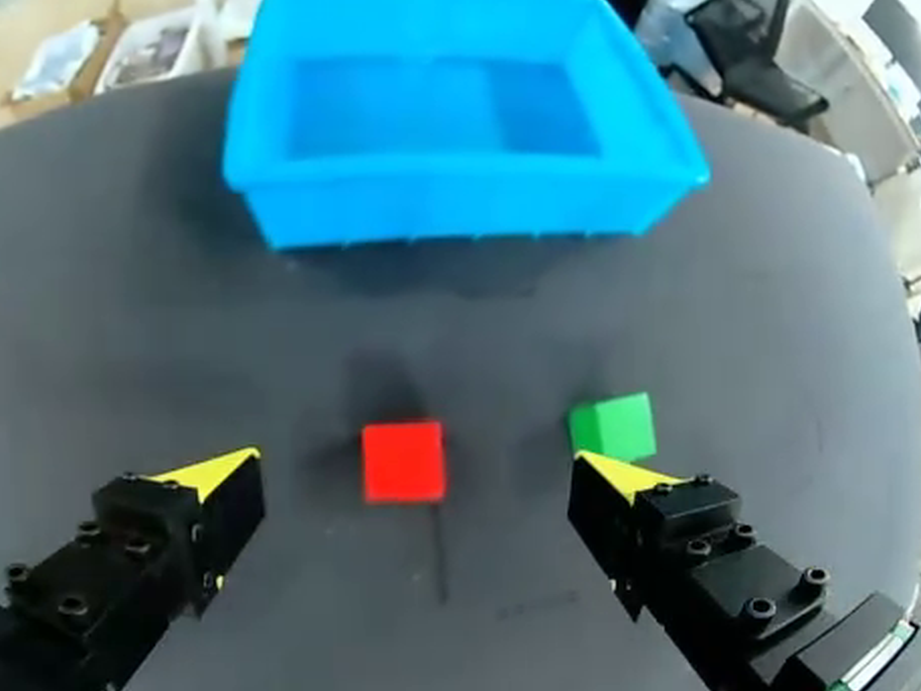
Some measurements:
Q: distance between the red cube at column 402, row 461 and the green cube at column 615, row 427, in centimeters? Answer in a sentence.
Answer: The distance of the red cube at column 402, row 461 from the green cube at column 615, row 427 is about 9.5 centimeters.
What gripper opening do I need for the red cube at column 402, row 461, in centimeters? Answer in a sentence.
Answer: The estimated width of the red cube at column 402, row 461 is 3.2 centimeters.
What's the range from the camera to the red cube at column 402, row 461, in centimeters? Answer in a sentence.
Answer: The red cube at column 402, row 461 appears at a camera distance of 15.7 centimeters.
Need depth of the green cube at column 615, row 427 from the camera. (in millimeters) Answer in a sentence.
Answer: From where the picture was taken, the green cube at column 615, row 427 is about 170 millimeters away.
